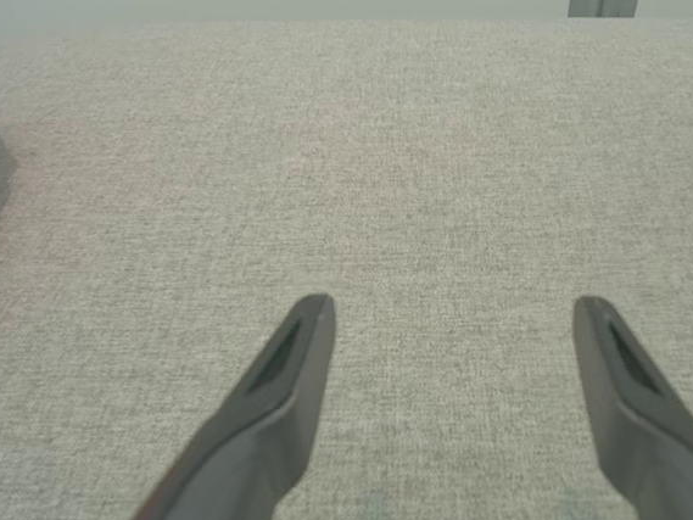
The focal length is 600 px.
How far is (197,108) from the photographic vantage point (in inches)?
11.06

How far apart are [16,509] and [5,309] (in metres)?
0.071

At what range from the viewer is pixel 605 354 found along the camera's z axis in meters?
0.085

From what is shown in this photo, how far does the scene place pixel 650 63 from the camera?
28.2 centimetres

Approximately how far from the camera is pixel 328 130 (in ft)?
0.835

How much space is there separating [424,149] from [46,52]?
0.242 m

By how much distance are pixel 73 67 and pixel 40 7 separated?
1.333 feet

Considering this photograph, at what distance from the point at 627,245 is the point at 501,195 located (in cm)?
4.8

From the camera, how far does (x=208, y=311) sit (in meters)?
0.188

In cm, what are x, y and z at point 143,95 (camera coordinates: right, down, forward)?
(-9.4, -7.7, 29.9)

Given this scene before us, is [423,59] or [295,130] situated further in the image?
[423,59]

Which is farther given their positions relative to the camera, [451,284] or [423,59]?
[423,59]

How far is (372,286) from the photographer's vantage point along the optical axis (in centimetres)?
18.7

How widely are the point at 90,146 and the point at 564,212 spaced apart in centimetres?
19.5

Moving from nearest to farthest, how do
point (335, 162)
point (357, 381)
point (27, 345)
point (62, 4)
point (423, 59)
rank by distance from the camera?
point (357, 381) < point (27, 345) < point (335, 162) < point (423, 59) < point (62, 4)

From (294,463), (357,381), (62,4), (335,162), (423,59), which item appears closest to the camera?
(294,463)

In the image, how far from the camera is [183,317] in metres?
0.187

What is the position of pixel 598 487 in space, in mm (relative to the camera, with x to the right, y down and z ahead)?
(60, 55, 133)

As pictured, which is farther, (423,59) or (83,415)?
(423,59)

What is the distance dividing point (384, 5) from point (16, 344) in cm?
55.1

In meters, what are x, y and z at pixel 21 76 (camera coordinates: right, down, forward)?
(-0.167, -0.095, 0.337)

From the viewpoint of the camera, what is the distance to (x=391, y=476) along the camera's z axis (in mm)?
143

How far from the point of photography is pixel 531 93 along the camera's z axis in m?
0.265
